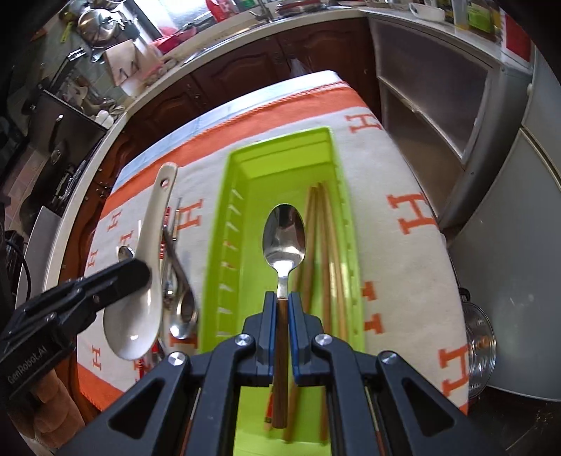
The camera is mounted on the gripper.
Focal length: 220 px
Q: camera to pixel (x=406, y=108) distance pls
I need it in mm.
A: about 580 mm
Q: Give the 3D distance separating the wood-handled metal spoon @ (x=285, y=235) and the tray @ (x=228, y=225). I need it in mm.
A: about 85 mm
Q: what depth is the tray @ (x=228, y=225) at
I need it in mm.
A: about 203 mm
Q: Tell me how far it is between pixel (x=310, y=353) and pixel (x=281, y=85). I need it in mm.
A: about 486 mm
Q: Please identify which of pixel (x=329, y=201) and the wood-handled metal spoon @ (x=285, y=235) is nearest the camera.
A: the wood-handled metal spoon @ (x=285, y=235)
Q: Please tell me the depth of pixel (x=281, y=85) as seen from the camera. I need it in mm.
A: about 375 mm
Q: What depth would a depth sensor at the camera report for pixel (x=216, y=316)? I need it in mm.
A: about 164 mm
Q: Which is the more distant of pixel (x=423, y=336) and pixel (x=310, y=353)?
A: pixel (x=423, y=336)
